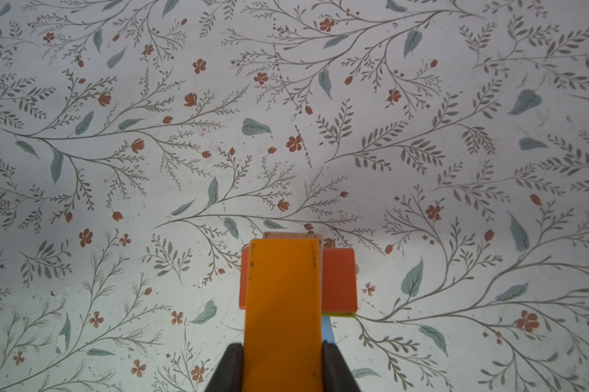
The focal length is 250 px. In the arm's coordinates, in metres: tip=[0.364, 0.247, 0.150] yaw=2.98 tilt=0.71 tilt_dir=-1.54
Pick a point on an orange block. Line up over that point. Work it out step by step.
Orange block: pixel (281, 337)
Spot straight below the gripper: (280, 358)
Gap right in the picture ~ 0.002 m
Gap up in the picture ~ 0.008 m
Picture right, in the arm's axes = (cos(yaw), sin(yaw)) = (cos(2.98), sin(2.98)) = (-0.987, 0.161)
Picture up, in the arm's axes = (-sin(yaw), cos(yaw)) = (-0.161, -0.987)
Move = gap right * picture right + gap up * picture up = 0.002 * (-0.987, 0.161) + 0.008 * (-0.161, -0.987) = (-0.003, -0.008) m
New position = tip + move = (0.364, 0.247) + (-0.003, -0.008) = (0.361, 0.239) m
Length of the move = sqrt((-0.003)**2 + (-0.008)**2) = 0.009 m
Lined up before moving (within 0.02 m)? 0.009 < 0.02, so yes
